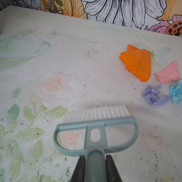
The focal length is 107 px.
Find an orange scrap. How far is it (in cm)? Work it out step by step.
Location: (136, 64)
Opposite edges: (126, 51), (150, 70)
Apparent size = √((150 − 126)² + (70 − 51)²) = 31 px
Physical size ≈ 8.5 cm
Distance = focal length × physical size / apparent size = 107 × 8.5 / 31 = 29.3 cm
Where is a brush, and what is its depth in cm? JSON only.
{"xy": [95, 125], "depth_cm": 12.1}
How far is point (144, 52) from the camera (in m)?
0.311
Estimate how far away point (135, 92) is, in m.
0.277
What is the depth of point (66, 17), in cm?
47.6
